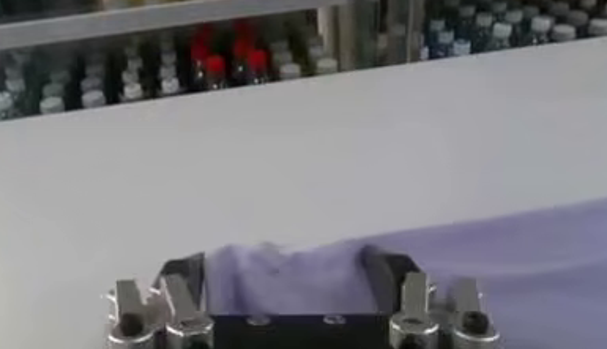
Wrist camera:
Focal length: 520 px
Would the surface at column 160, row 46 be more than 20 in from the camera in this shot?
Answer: yes
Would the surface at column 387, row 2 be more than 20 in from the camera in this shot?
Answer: yes
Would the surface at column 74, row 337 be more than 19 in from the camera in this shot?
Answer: no
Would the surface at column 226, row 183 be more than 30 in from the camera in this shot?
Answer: no
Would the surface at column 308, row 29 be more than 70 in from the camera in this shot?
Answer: no
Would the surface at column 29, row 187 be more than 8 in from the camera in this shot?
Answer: yes
